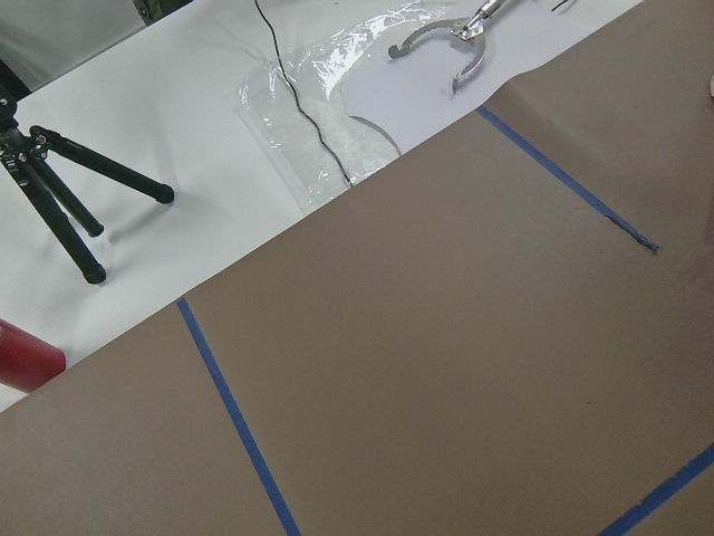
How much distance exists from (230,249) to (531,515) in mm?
488

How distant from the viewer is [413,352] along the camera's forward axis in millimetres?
478

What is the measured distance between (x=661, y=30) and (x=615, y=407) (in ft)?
1.50

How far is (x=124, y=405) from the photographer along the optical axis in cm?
51.0

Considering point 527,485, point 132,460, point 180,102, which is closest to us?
point 527,485

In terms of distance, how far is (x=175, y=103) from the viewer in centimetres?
88.2

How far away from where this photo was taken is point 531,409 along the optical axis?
1.424 feet

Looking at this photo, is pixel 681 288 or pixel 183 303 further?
pixel 183 303

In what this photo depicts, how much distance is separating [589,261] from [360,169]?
35.1cm

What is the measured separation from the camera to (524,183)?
0.54 meters

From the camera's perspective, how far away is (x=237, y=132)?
81.9 cm

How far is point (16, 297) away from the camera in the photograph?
0.74 metres

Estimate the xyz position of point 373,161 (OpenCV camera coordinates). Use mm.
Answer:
(22, -155, 732)

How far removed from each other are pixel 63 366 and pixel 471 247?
0.53 m

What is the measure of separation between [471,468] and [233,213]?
0.48 meters

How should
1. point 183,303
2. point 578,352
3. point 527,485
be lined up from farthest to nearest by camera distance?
point 183,303
point 578,352
point 527,485

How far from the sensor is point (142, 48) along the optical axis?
975 millimetres

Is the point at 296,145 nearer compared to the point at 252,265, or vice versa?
the point at 252,265

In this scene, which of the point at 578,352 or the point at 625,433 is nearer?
the point at 625,433

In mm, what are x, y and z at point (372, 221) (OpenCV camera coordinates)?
(16, -53, 557)

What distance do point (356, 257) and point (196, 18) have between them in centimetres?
71.0

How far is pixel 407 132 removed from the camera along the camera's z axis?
2.444 ft

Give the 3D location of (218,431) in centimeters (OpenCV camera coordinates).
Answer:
(-12.8, 14.8, 47.8)
